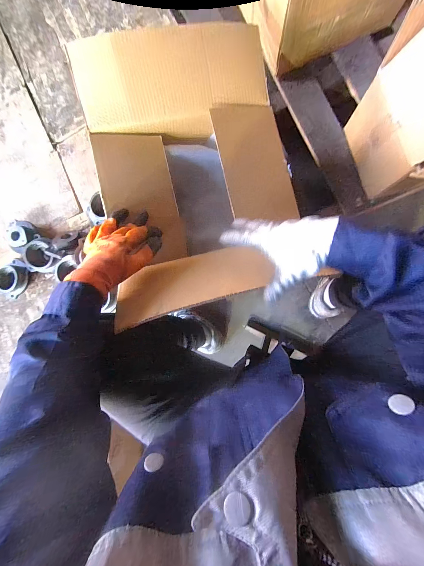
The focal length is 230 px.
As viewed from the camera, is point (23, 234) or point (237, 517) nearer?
point (237, 517)

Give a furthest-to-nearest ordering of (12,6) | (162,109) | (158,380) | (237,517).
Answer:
(12,6), (162,109), (158,380), (237,517)

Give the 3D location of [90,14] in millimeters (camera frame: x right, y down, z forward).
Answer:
(-396, -876, 764)

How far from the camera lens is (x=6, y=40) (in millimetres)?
805

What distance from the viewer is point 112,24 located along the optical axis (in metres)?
0.764

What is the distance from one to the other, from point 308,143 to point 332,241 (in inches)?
20.87

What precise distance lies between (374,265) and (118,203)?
42.5 centimetres

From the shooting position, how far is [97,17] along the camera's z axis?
764 mm

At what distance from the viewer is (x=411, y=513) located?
0.448 ft

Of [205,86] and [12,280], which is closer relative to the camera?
[205,86]

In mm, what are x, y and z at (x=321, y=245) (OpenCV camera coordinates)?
(127, -43, 271)

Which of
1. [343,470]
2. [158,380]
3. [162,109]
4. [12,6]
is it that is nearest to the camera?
[343,470]

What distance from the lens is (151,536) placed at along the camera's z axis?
5.92 inches

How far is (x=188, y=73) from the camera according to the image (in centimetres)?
44.8

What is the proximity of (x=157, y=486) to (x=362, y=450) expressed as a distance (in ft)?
0.497

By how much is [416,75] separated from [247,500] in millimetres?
649

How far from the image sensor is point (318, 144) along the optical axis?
2.073ft

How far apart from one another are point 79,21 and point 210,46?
68.3cm

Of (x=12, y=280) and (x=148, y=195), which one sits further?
(x=12, y=280)

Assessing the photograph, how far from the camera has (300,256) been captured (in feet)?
0.941

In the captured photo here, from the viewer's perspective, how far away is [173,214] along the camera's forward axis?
0.494 meters

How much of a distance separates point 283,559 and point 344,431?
0.089 meters

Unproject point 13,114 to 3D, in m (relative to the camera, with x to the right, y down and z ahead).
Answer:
(-0.676, -0.572, 0.797)
